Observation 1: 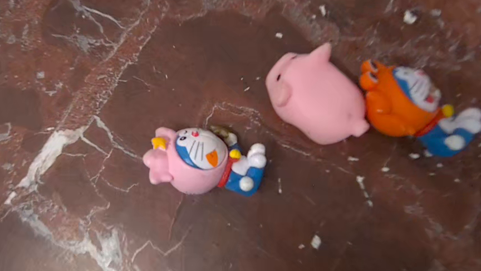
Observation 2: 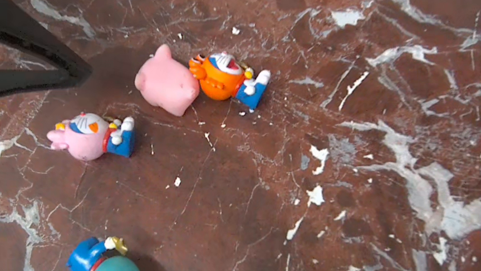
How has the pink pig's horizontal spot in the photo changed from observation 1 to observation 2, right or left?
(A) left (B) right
A
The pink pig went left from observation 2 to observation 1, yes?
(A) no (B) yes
A
